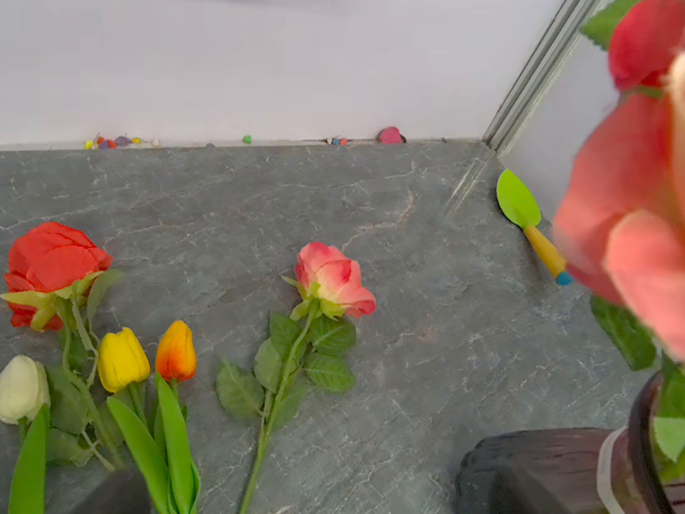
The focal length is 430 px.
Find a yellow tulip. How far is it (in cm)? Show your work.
Location: (120, 355)
Edge pixels: (108, 333), (130, 383)
Apparent size = sqrt((130 - 108)**2 + (383 - 333)**2) = 55 px
Real size ~ 4.1 cm
Depth = focal length * real size / apparent size = 430 * 4.1 / 55 = 32.1 cm
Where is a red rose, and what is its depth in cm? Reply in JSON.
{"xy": [56, 257], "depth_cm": 35.5}
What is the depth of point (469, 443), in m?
0.402
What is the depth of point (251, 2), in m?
0.490
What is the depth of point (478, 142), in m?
0.798
